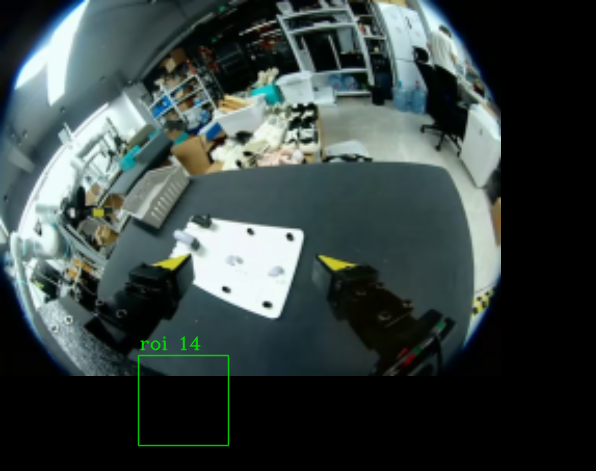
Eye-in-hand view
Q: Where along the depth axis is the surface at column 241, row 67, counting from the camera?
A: About 283 centimeters.
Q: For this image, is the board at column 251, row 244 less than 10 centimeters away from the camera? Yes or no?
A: No.
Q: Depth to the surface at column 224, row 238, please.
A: About 34 centimeters.
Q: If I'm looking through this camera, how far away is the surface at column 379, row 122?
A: About 150 centimeters.
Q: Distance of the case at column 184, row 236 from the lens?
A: About 32 centimeters.
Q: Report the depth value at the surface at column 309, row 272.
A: About 23 centimeters.
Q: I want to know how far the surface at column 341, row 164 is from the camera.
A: About 35 centimeters.
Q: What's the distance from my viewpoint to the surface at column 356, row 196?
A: About 28 centimeters.
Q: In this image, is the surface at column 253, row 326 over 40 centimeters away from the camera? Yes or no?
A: No.
